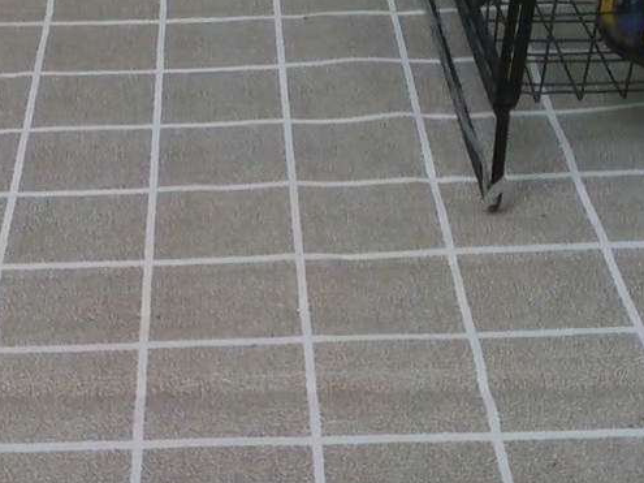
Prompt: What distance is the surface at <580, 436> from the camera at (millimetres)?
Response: 318 millimetres.

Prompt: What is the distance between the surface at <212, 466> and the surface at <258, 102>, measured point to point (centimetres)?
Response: 18.9 centimetres.

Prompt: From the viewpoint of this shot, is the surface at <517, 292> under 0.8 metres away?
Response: Yes.

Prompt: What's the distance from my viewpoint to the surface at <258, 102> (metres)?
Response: 0.456 metres.

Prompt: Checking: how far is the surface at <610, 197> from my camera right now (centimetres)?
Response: 40.9 centimetres.

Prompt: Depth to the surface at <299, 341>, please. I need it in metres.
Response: 0.345 metres.

